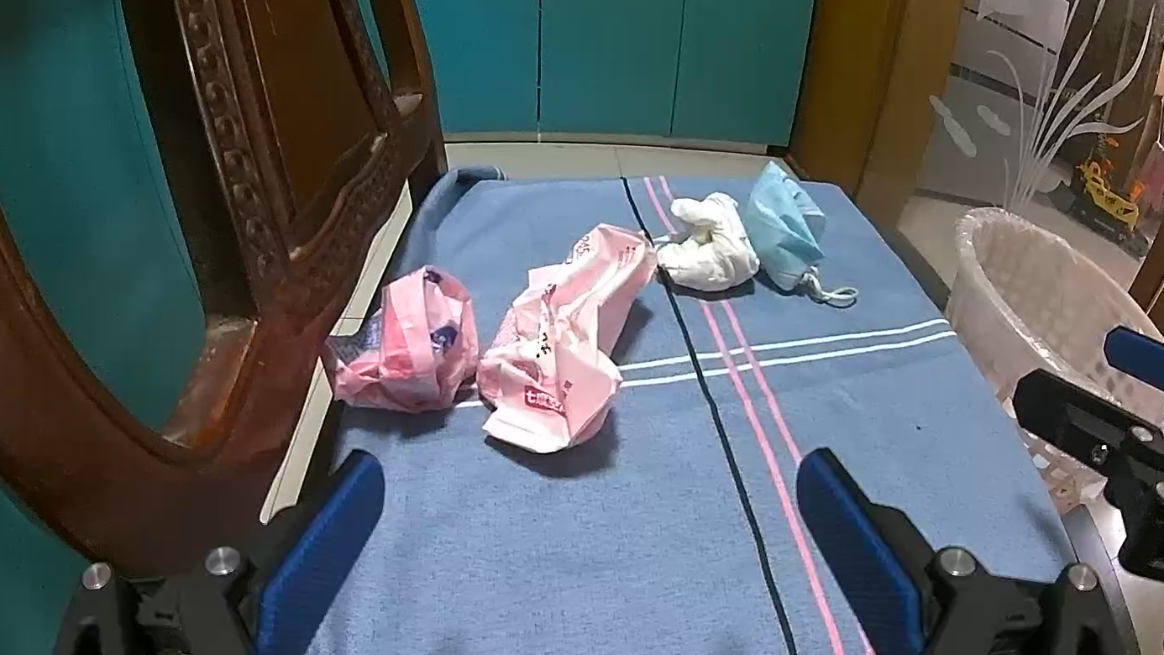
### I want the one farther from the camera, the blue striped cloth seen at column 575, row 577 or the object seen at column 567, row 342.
the object seen at column 567, row 342

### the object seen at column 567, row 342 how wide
approximately 2.4 in

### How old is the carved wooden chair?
The photo can't show how old the chair is.

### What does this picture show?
It shows a robot gripper's view of crumpled pink, white and light blue items on a striped blue cloth.

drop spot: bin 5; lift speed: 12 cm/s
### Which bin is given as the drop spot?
The drop spot is bin 5.

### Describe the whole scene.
Several crumpled items, two pink, one white and one light blue, rest on a blue cloth with white, pink and black stripes. Carved dark wood stands on the left, and a pale bin with a plastic liner is on the right. Blue-padded gripper fingers reach in from the bottom, and there are teal panels at the back.

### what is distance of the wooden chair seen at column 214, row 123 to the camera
approximately 5.4 in

